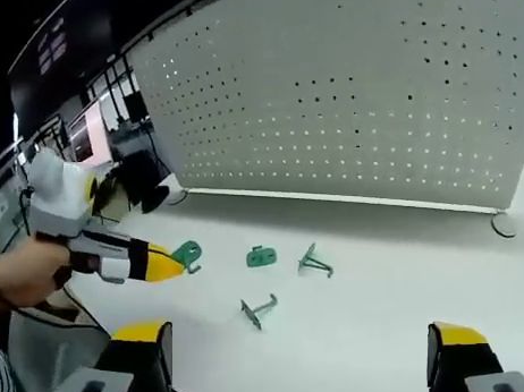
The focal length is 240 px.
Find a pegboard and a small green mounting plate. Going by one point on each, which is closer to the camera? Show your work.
Pegboard: pixel (363, 77), depth ~ 26.7 cm
Small green mounting plate: pixel (262, 255), depth ~ 34.0 cm
Compare the depths: 26.7 < 34.0
Closer: pegboard
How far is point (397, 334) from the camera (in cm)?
21.6
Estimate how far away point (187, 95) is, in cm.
37.8
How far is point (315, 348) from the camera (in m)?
0.226
